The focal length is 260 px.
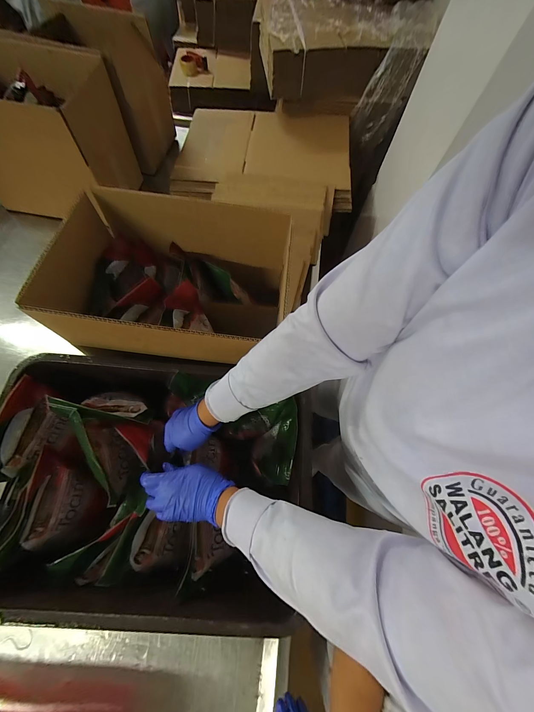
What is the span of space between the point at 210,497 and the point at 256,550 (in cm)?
10.0

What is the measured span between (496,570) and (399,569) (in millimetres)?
94

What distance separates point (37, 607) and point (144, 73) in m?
1.317

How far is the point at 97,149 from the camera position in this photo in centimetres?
71.9

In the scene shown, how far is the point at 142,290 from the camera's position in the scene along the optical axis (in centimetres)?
51.9

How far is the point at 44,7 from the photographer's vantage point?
1.014 m

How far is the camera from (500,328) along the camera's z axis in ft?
0.511

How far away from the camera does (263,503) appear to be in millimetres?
343

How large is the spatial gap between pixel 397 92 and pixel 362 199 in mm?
415

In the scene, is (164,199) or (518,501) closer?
(518,501)

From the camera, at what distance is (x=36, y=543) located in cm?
40.3

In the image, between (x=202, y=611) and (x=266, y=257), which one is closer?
(x=202, y=611)

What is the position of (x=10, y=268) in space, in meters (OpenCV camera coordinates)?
(-0.824, -0.281, 0.843)

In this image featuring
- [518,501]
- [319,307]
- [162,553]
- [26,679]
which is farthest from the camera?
[26,679]

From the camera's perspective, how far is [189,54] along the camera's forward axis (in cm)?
156.4

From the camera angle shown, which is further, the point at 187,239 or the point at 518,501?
the point at 187,239

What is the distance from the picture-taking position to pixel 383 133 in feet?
4.042

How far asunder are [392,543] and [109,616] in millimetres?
368

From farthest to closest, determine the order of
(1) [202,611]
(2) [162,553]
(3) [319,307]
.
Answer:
1. (2) [162,553]
2. (1) [202,611]
3. (3) [319,307]

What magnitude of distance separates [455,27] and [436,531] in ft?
4.281

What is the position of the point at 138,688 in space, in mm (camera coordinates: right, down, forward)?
(-250, 646, 510)

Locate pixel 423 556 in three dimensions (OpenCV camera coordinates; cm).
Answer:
(13.0, 16.7, 21.9)

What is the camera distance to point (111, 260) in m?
0.590
